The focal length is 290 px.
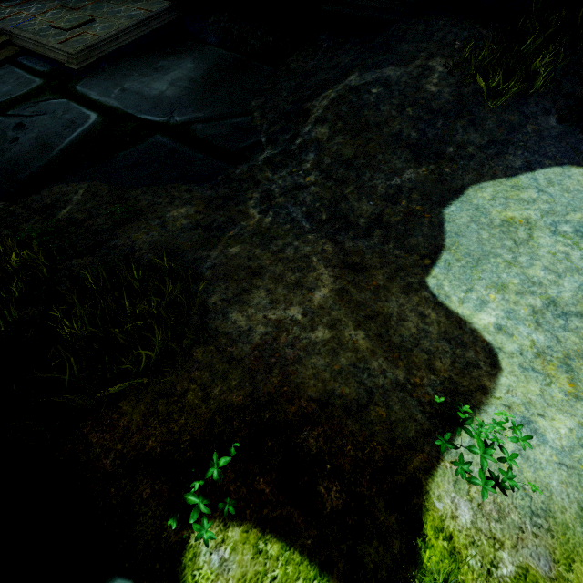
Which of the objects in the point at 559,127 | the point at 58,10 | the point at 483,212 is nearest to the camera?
the point at 483,212

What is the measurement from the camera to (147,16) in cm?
718

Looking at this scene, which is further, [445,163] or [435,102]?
[435,102]

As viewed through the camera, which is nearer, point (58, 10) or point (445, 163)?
point (445, 163)

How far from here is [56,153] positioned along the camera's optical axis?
5105mm

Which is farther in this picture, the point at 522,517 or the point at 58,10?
the point at 58,10

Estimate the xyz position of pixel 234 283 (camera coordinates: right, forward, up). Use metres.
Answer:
(-0.60, 3.09, 0.08)

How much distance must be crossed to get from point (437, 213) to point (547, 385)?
80.4 inches

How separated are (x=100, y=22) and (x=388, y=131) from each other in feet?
27.5

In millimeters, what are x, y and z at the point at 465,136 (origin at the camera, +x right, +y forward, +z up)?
(2303, 3848, 2050)

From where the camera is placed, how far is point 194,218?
3.86 m

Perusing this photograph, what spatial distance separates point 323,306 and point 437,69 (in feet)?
13.3

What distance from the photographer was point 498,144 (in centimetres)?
375

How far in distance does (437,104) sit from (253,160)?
2708mm

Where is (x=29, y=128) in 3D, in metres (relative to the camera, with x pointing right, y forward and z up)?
(-5.01, 5.57, 3.11)

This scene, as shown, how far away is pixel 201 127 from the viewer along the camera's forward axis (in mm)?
5180

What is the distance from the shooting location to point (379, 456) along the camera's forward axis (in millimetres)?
1945

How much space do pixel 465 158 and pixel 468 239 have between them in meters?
1.32

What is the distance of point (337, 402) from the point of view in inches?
86.8

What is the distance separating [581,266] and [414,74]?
11.2ft

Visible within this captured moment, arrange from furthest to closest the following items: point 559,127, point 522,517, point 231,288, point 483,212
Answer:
point 559,127, point 483,212, point 231,288, point 522,517

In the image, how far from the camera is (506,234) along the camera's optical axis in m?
3.13

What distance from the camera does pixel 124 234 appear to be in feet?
12.2
